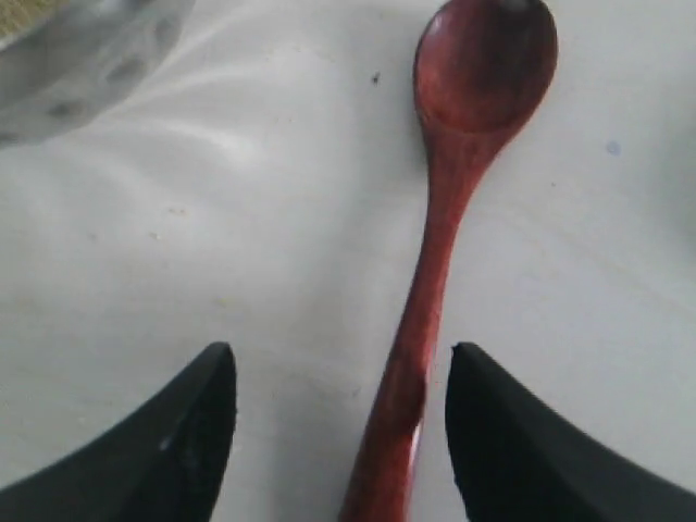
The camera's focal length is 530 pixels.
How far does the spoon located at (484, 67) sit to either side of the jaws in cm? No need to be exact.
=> Right 4 cm.
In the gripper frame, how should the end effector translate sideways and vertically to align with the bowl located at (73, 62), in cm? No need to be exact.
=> Left 7 cm, up 7 cm.
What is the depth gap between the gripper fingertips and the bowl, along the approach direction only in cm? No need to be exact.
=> 4 cm.
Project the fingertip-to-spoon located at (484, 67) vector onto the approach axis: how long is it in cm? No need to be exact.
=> 7 cm.
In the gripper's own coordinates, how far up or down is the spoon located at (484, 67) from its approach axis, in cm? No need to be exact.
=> Up 6 cm.
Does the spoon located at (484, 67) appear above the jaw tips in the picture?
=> Yes.
